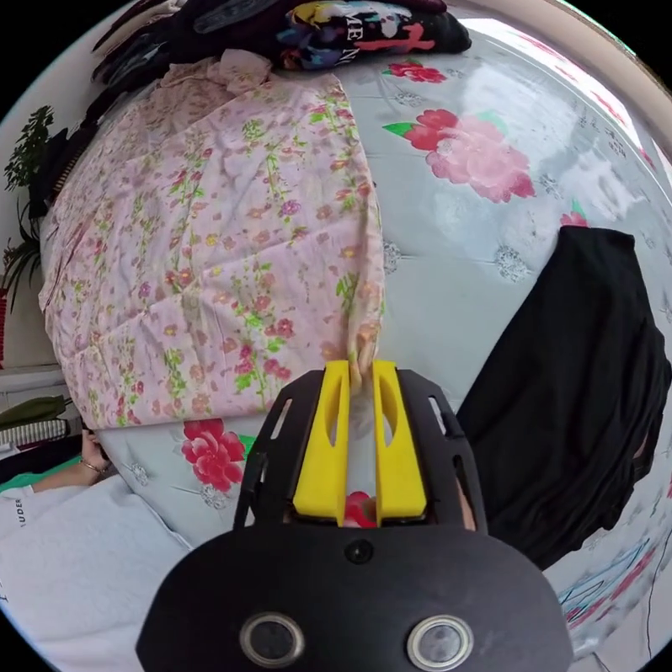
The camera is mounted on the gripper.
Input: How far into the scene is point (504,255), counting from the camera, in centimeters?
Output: I'd say 21.1cm.
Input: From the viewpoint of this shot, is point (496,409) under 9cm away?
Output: No.
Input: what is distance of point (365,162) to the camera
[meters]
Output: Close to 0.227m.
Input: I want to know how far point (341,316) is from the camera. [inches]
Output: Around 8.7in.
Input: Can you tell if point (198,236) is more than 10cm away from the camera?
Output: Yes.
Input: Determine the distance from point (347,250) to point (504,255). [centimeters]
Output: It comes to 16.9cm.
